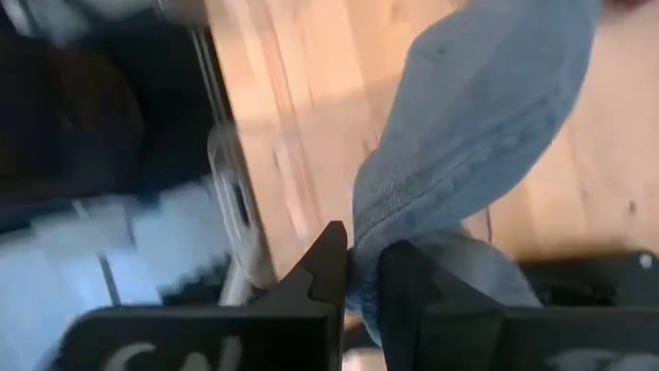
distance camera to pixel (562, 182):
32.7 centimetres
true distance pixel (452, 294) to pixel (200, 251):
156.4 centimetres
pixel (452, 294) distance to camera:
6.2 centimetres
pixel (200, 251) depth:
148.4 centimetres
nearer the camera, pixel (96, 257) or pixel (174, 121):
Pixel (174, 121)
